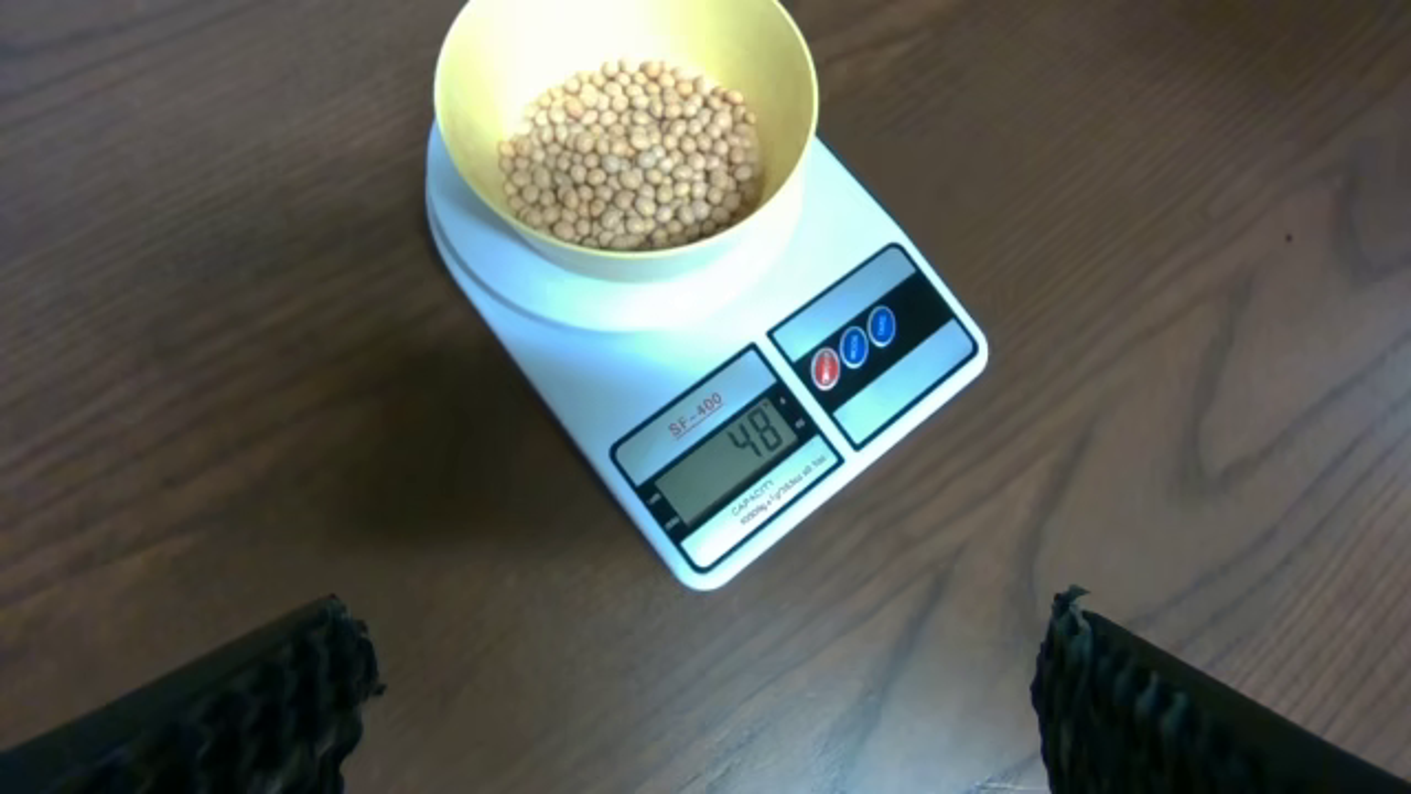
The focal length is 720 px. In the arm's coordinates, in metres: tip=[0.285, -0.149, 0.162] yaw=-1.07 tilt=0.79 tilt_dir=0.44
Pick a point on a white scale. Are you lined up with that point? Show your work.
White scale: pixel (733, 378)
Spot straight below the gripper: (675, 646)
Gap right in the image ≈ 0.018 m
Gap up in the image ≈ 0.093 m
Image right, in the arm's axes = (cos(yaw), sin(yaw)) = (cos(-1.07), sin(-1.07)) = (0.480, -0.877)
Image up, in the arm's axes = (-sin(yaw), cos(yaw)) = (0.877, 0.480)
Move = gap right × image right + gap up × image up = 0.018 × (0.480, -0.877) + 0.093 × (0.877, 0.480) = (0.090, 0.029) m
Goal = tip + move = (0.285, -0.149) + (0.090, 0.029) = (0.375, -0.120) m
Distance to move = √(0.090² + 0.029²) = 0.095 m
Lined up (within 0.02 m)? 0.095 ≥ 0.02, so no
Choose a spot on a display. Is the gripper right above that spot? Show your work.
Display: pixel (757, 437)
Spot straight below the gripper: (675, 646)
Gap right in the image ≈ 0.027 m
Gap up in the image ≈ 0.072 m
Image right, in the arm's axes = (cos(yaw), sin(yaw)) = (cos(-1.07), sin(-1.07)) = (0.480, -0.877)
Image up, in the arm's axes = (-sin(yaw), cos(yaw)) = (0.877, 0.480)
Move = gap right × image right + gap up × image up = 0.027 × (0.480, -0.877) + 0.072 × (0.877, 0.480) = (0.076, 0.011) m
Goal = tip + move = (0.285, -0.149) + (0.076, 0.011) = (0.361, -0.138) m
Distance to move = √(0.076² + 0.011²) = 0.077 m
Lined up (within 0.02 m)? 0.077 ≥ 0.02, so no
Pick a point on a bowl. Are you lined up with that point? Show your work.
Bowl: pixel (521, 43)
Spot straight below the gripper: (675, 646)
Gap right in the image ≈ -0.061 m
Gap up in the image ≈ 0.196 m
Image right, in the arm's axes = (cos(yaw), sin(yaw)) = (cos(-1.07), sin(-1.07)) = (0.480, -0.877)
Image up, in the arm's axes = (-sin(yaw), cos(yaw)) = (0.877, 0.480)
Move = gap right × image right + gap up × image up = -0.061 × (0.480, -0.877) + 0.196 × (0.877, 0.480) = (0.143, 0.148) m
Goal = tip + move = (0.285, -0.149) + (0.143, 0.148) = (0.428, -0.001) m
Distance to move = √(0.143² + 0.148²) = 0.206 m
Lined up (within 0.02 m)? 0.206 ≥ 0.02, so no
